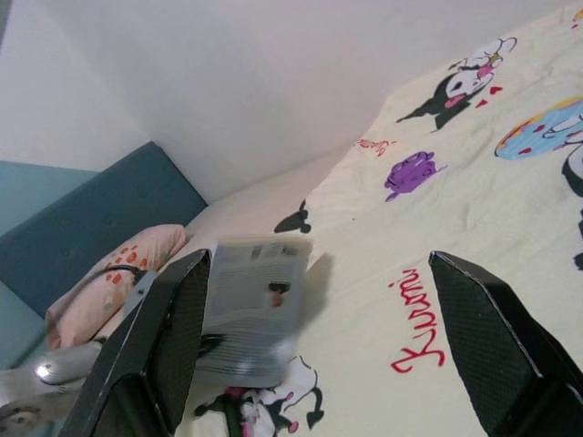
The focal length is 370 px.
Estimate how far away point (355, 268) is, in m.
0.467
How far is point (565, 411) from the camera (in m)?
0.066
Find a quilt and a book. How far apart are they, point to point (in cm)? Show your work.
Quilt: at (437, 237), depth ≈ 41.5 cm
Book: at (256, 305), depth ≈ 42.3 cm
Difference across the image ≈ 21.8 cm
Depth difference = 42.3 - 41.5 = 0.8 cm
Straight-line distance = sqrt(difference across the image^2 + depth difference^2) = sqrt(21.8^2 + 0.8^2) = 21.8 cm
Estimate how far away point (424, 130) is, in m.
0.752
